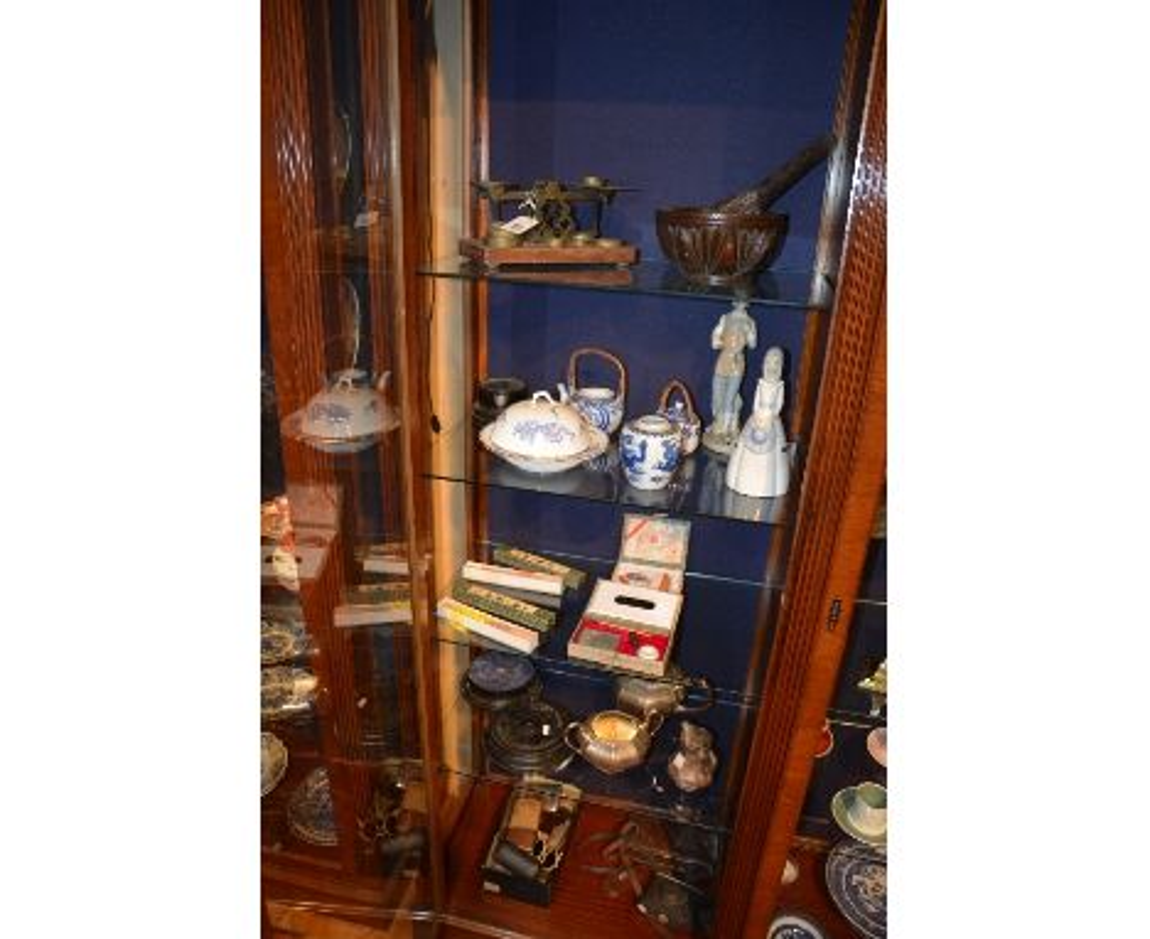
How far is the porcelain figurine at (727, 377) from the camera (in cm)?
118.2
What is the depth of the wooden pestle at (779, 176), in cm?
103.6
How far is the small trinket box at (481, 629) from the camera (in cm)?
134.1
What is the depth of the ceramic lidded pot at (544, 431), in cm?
114.3
